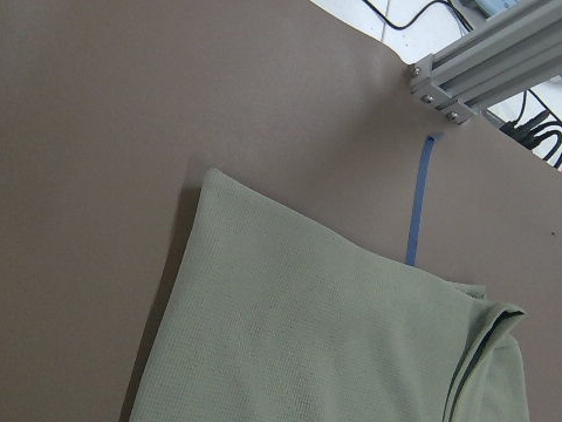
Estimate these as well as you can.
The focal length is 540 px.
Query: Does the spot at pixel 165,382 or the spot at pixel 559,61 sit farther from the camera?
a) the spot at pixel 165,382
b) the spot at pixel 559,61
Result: b
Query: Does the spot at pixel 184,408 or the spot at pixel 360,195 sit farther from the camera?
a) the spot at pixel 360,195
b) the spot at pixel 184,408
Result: a
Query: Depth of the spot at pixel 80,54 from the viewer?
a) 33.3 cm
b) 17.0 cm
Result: a
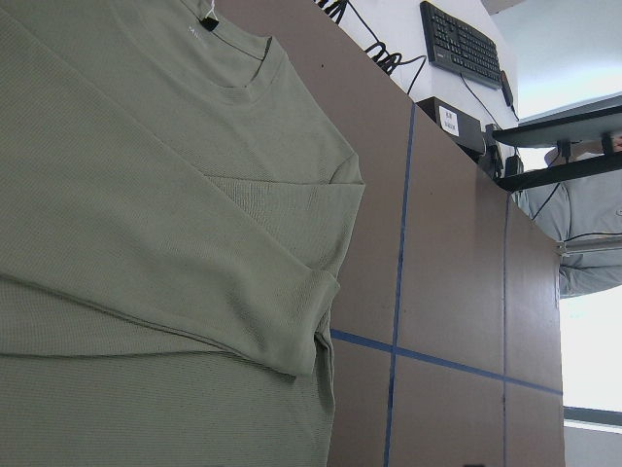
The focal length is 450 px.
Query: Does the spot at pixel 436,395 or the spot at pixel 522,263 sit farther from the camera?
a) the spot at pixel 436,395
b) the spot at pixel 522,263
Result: b
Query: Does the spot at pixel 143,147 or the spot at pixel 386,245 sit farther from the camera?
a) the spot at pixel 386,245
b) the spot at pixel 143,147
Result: a
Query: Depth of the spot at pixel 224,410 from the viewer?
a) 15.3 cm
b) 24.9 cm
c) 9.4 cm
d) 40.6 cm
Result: d
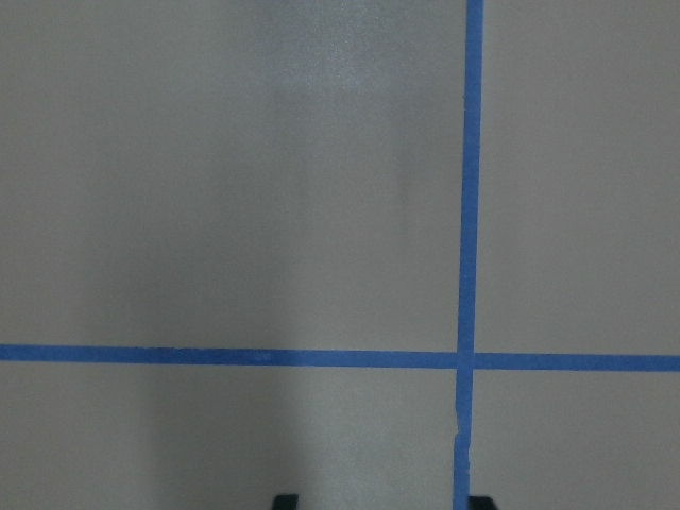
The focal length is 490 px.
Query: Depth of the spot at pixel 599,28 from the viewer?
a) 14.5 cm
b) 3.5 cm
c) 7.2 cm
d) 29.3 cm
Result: d
